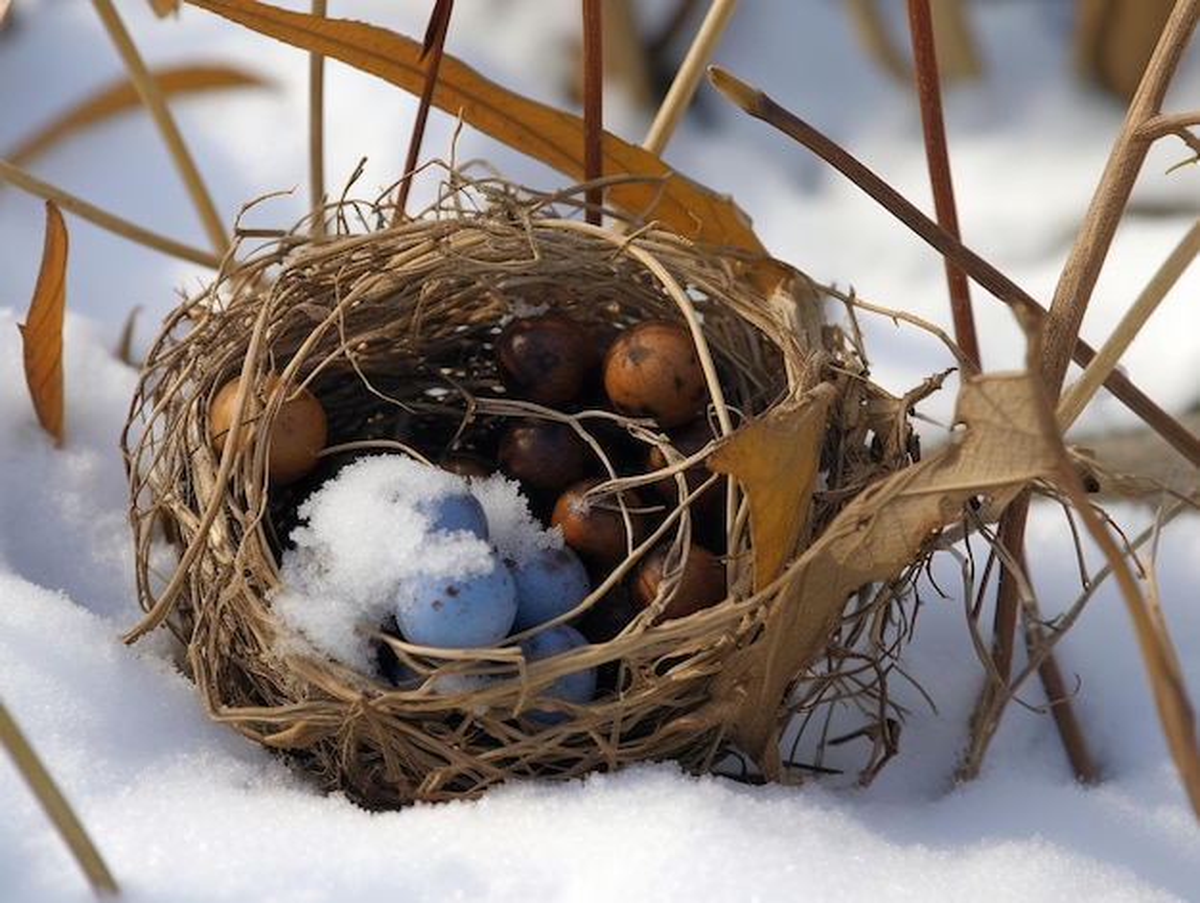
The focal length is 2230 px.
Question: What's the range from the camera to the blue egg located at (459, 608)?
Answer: Approximately 34.3 centimetres.

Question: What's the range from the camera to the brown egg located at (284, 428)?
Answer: Approximately 37.4 centimetres.

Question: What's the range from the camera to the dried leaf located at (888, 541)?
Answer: Approximately 33.3 centimetres.

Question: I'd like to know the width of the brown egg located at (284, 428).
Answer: Approximately 2.0 centimetres.

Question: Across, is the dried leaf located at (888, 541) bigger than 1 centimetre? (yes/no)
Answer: Yes.

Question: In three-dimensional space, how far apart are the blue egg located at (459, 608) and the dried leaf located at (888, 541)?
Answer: Approximately 6.6 centimetres.

